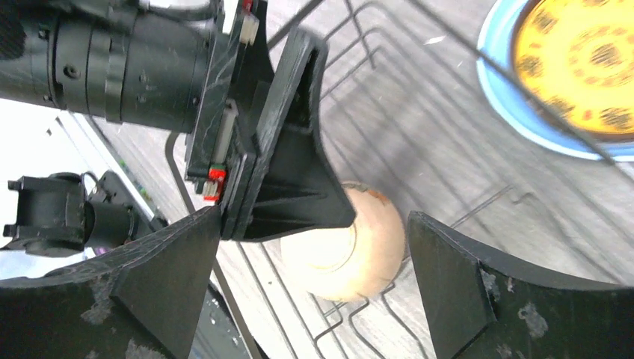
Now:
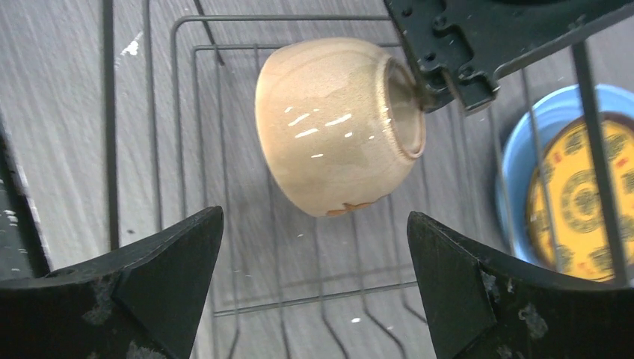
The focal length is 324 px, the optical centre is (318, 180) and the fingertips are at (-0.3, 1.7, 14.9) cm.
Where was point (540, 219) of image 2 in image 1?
[559, 102]
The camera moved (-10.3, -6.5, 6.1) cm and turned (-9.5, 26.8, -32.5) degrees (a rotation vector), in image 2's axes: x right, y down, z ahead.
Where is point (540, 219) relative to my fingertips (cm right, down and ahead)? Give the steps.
Match in image 1: (559, 102)
Lens distortion: small
Corrected for the turn = (559, 102) rotated by (9.5, -26.8, 32.5) degrees = (399, 148)
Parallax in x = 399 − 540 = -141 px
Pixels from centre = 399 − 318 = 81 px
Depth = (focal length × move right − pixels from centre × move ahead) / parallax = (324 × (-10.3) − 81 × 6.1) / (-141) = (-3337.2 − 494.1) / (-141) = -3831.3 / (-141) = 27.2 cm
Right of the camera ≈ 18.8 cm
Down from the camera ≈ 3.3 cm
From the fingertips = (right, down, depth) − fingertips = (18.8, 3.3, 27.2) − (-0.3, 1.7, 14.9) = (19.1, 1.6, 12.3) cm
Between the fingers? no
